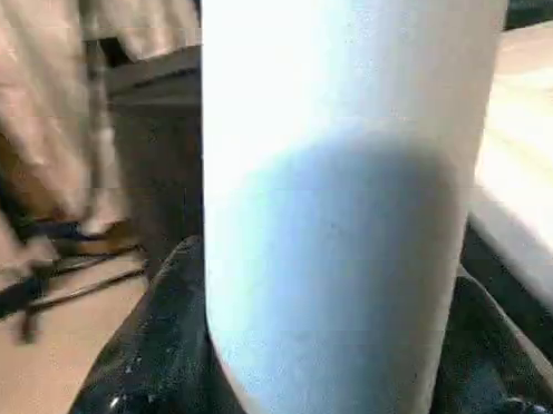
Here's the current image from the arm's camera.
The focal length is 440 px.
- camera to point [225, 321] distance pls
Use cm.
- 6.8 cm.
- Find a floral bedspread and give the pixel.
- Not in view.
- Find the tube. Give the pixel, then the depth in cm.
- [343, 235], 5.7 cm
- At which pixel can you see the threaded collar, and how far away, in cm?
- Not visible.
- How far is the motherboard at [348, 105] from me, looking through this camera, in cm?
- Not in this picture.
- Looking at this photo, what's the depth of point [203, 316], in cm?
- 7.3 cm.
